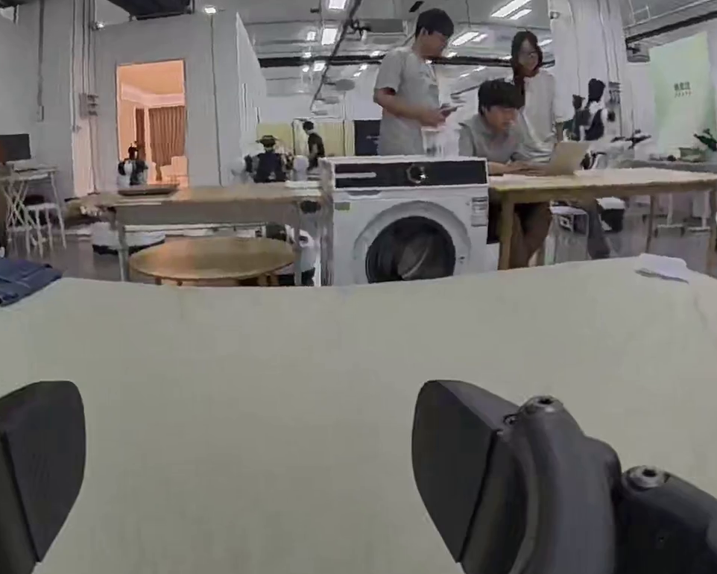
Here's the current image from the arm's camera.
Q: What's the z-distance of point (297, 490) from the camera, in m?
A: approx. 0.39 metres
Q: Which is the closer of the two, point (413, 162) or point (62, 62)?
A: point (413, 162)
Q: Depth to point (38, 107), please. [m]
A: approx. 4.34 metres
